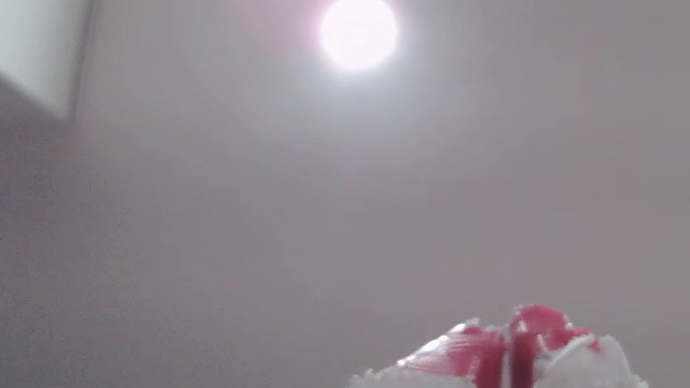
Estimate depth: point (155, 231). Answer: Maybe 0.997 m.
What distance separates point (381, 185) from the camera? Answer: Depth: 0.978 m.
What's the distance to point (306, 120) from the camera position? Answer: Maybe 0.999 m.
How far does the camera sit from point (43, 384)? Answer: Maybe 0.983 m.
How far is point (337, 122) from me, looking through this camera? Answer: 0.994 m, roughly.
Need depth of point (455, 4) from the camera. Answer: Looks like 1.003 m.
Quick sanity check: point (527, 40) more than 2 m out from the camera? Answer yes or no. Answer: No
